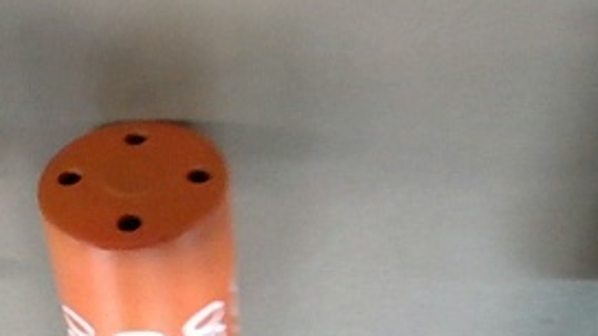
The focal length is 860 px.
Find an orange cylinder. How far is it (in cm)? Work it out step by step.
Position in the image: (135, 196)
Opposite edges: (61, 294), (234, 279)
Size in pixels = √((234 − 61)² + (294 − 279)²) = 174 px
Physical size ≈ 4.2 cm
Distance from the camera = focal length × physical size ÷ size in pixels = 860 × 4.2 ÷ 174 = 20.8 cm
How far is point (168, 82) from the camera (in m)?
0.21
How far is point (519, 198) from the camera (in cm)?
23.3
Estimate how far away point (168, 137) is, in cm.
21.4
